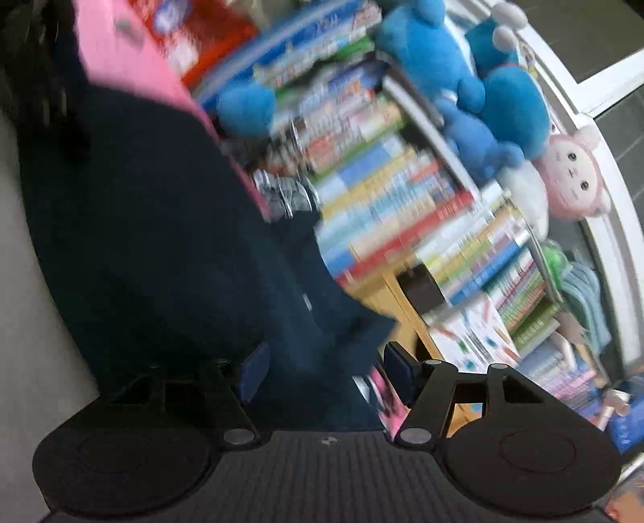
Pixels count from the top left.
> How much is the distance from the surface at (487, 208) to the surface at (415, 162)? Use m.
Approximately 0.126 m.
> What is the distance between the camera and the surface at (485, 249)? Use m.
Approximately 0.386 m.
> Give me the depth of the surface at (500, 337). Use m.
Approximately 0.360 m.
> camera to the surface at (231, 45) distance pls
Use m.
Approximately 0.305 m.
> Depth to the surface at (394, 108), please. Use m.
Approximately 0.344 m.
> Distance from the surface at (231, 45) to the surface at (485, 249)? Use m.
Approximately 0.456 m.
